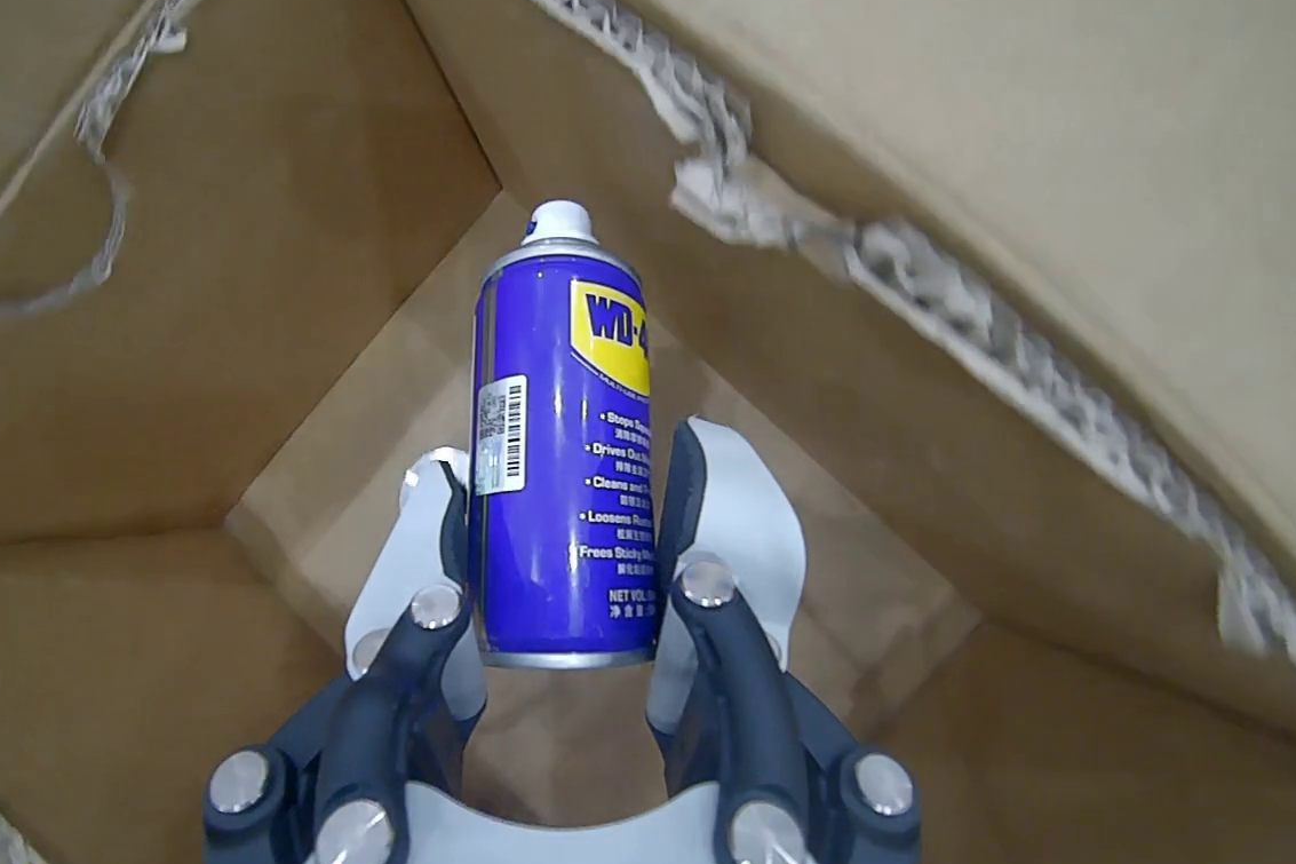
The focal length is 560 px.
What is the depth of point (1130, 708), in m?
0.144
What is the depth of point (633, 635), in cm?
10.0
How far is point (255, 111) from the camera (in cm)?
14.6
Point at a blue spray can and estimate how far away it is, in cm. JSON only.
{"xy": [561, 517], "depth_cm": 10.1}
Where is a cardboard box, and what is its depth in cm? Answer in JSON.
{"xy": [956, 157], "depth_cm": 8.5}
